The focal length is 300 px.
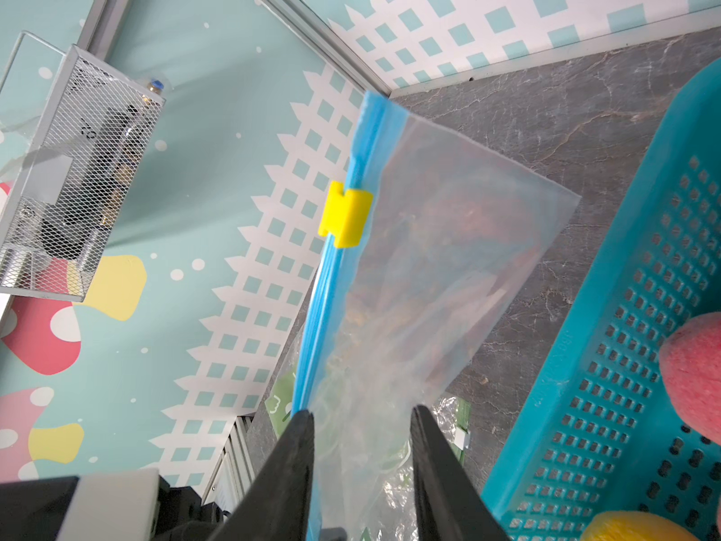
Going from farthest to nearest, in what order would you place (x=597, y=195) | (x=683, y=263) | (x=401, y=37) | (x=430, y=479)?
(x=401, y=37), (x=597, y=195), (x=683, y=263), (x=430, y=479)

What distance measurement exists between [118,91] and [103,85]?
0.01 m

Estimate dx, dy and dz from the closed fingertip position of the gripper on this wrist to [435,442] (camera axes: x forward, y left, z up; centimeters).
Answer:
(-1.4, -2.0, 0.5)

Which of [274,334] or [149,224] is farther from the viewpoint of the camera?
[274,334]

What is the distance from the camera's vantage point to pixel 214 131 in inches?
20.19

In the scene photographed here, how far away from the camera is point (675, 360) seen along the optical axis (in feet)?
0.54

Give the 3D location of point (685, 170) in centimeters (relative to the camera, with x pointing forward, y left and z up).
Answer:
(16.4, -17.8, 5.1)

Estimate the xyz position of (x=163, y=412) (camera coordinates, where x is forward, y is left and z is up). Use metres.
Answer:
(0.595, 0.382, -0.257)

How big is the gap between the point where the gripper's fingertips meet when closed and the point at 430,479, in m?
0.03

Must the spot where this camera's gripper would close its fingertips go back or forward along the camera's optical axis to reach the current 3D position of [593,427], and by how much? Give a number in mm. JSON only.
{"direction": "forward", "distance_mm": 90}

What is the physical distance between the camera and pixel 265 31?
51.2 centimetres

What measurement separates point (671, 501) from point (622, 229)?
164 mm

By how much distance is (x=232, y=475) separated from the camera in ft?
2.03

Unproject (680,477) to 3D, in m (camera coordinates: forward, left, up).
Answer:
(0.191, -0.198, -0.120)

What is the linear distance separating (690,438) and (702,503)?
3.2 cm

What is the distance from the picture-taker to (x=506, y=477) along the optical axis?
173 mm

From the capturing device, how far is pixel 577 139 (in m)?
0.30

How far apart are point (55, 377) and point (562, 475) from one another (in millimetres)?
682

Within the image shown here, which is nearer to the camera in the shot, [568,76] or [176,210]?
[568,76]

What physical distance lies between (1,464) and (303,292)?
0.54 meters

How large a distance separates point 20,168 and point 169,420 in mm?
487

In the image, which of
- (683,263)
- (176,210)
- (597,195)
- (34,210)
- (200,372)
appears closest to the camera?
(683,263)

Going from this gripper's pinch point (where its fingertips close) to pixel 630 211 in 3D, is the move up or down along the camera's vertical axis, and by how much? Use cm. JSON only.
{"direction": "up", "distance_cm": 7.8}

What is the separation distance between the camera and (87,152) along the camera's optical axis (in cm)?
32.6

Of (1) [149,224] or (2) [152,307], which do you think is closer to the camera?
(1) [149,224]

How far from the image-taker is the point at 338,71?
0.59 meters

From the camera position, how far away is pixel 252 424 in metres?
0.62
